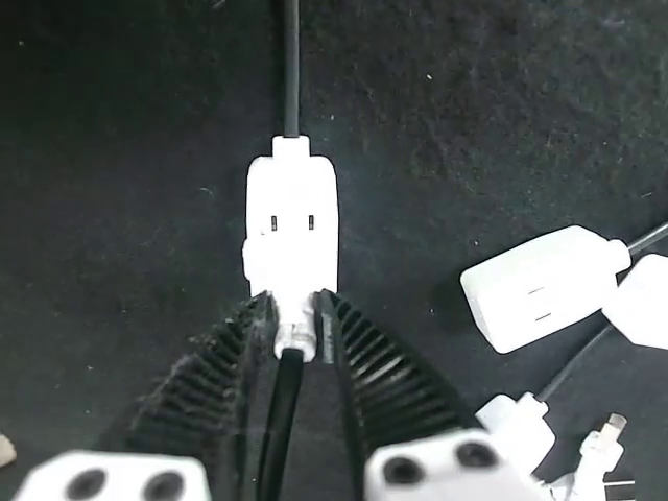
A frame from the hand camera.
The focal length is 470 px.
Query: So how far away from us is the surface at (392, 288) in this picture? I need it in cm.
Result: 18.4 centimeters.
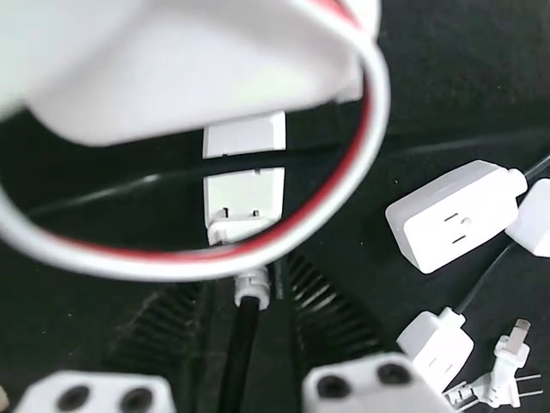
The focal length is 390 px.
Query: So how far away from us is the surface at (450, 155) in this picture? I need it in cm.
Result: 15.3 centimeters.
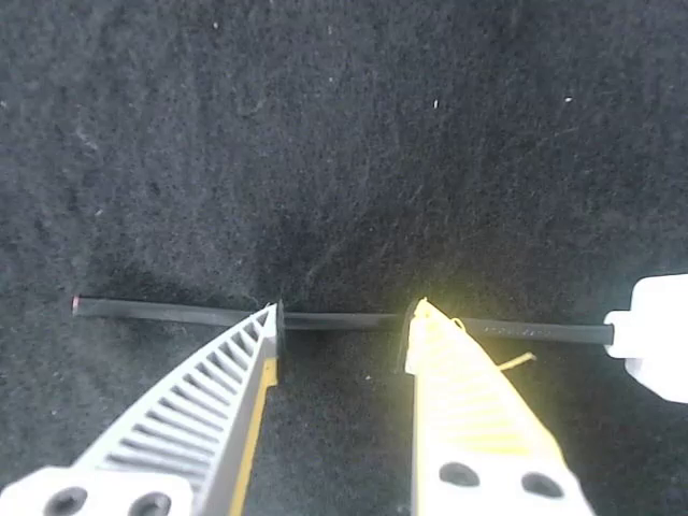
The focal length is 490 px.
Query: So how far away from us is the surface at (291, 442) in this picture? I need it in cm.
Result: 12.7 centimeters.
